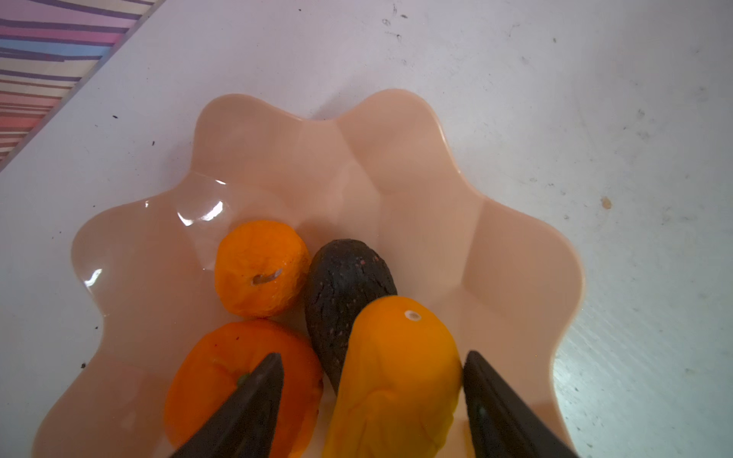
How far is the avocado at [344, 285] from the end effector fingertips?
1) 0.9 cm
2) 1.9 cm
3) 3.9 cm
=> 3
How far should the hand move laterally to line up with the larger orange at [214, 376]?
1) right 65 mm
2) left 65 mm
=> 2
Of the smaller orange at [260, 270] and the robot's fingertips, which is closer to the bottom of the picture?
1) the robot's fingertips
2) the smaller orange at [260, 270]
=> 1
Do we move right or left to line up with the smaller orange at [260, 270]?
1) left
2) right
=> 1
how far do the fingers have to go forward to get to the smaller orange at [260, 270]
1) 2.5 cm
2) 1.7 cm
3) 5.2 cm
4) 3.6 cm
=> 3
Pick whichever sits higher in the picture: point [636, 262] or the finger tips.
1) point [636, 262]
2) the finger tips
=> 1
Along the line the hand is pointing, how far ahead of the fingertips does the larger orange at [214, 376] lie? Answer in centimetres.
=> 1.1 cm
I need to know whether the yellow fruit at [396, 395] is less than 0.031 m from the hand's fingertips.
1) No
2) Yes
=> 2
